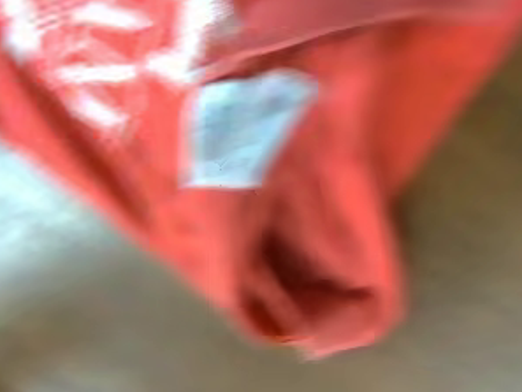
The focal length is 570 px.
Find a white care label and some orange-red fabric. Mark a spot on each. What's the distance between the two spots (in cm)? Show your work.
White care label: at (250, 109), depth ≈ 17.6 cm
Orange-red fabric: at (382, 2), depth ≈ 15.2 cm
Difference across the image ≈ 4.5 cm
Depth difference = 17.6 - 15.2 = 2.4 cm
Distance = √(difference across the image² + depth difference²) = √(4.5² + 2.4²) = 5.1 cm
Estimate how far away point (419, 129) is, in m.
0.187
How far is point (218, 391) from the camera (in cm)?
25.8
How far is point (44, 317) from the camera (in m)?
0.282
